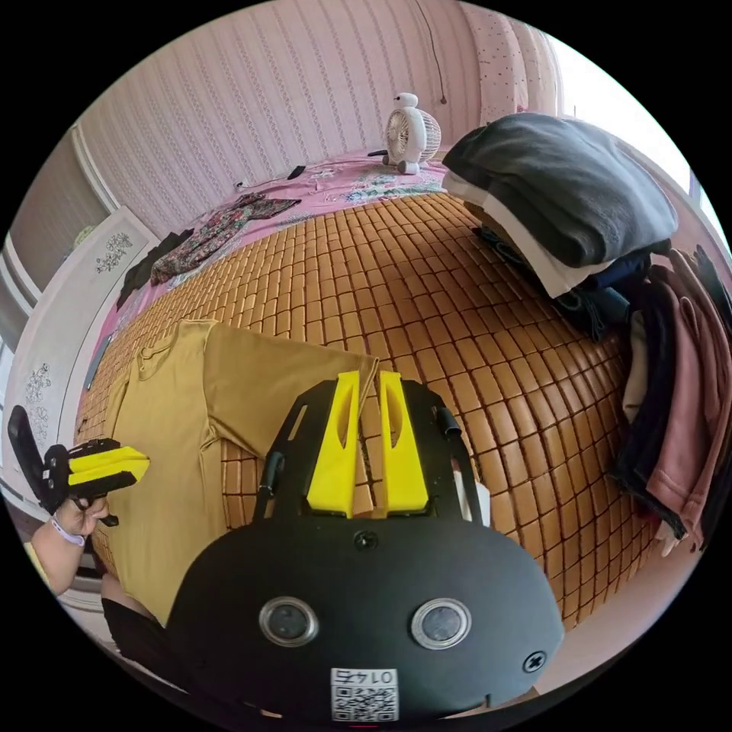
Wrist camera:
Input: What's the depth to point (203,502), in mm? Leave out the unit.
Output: 176
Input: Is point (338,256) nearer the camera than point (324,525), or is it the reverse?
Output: point (324,525)
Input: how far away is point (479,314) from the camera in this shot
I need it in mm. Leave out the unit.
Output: 222
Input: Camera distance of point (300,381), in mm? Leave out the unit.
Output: 223
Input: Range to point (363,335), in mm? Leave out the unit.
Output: 237
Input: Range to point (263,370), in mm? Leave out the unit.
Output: 241
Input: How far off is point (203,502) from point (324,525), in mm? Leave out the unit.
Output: 248
